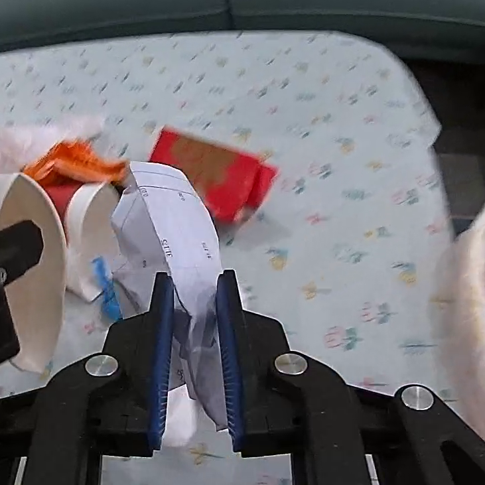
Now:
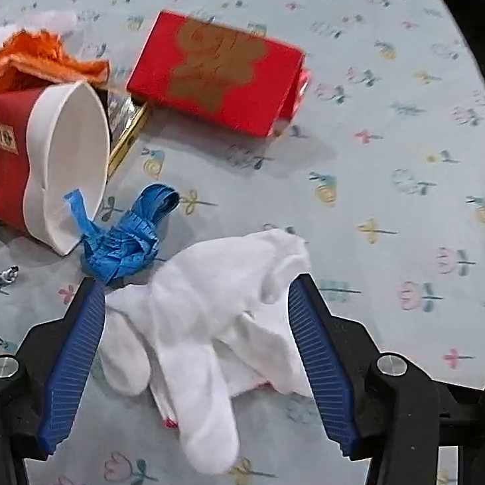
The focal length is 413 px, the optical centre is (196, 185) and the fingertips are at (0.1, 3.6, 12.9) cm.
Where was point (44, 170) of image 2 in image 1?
[78, 242]
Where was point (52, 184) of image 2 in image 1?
[83, 252]
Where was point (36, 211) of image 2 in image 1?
[72, 270]
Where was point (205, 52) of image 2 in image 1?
[192, 160]
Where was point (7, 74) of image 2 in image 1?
[52, 174]
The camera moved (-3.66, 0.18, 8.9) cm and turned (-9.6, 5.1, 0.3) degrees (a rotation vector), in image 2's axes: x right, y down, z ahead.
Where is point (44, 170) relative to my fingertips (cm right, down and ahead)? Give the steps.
In image 1: (78, 242)
Lens distortion: small
Without the rotation = (78, 242) rotated by (9.6, -5.1, -0.3) degrees = (38, 174)
Shift in x = 38 - 44 = -6 px, too small to triangulate
Depth by eye: about 17.8 cm
Right of the camera: about -6.9 cm
Down from the camera: about -0.7 cm
From the fingertips = (right, down, depth) - fingertips = (-6.9, -0.7, 17.8) - (0.1, 3.6, 12.9) = (-7.0, -4.3, 4.9) cm
Would closing now pinch that exact spot? no
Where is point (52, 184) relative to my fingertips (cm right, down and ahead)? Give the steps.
In image 1: (83, 252)
Lens distortion: small
Without the rotation = (83, 252) rotated by (9.6, -5.1, -0.3) degrees = (44, 184)
Shift in x = 44 - 52 = -8 px, too small to triangulate
Depth by eye: about 18.3 cm
Right of the camera: about -6.7 cm
Down from the camera: about 0.0 cm
From the fingertips = (right, down, depth) - fingertips = (-6.7, 0.0, 18.3) - (0.1, 3.6, 12.9) = (-6.8, -3.6, 5.4) cm
Would closing now pinch that exact spot? no
